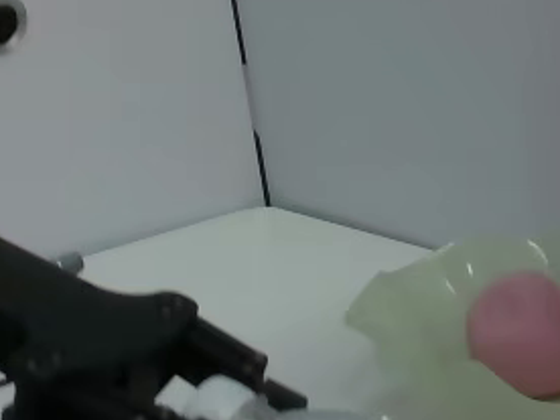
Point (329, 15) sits 88.6 cm from the camera.
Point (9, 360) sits 41.0 cm from the camera.
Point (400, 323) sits 59.8 cm from the camera.
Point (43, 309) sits 41.8 cm from the camera.
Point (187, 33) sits 99.0 cm from the camera.
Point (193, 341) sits 43.1 cm from the camera.
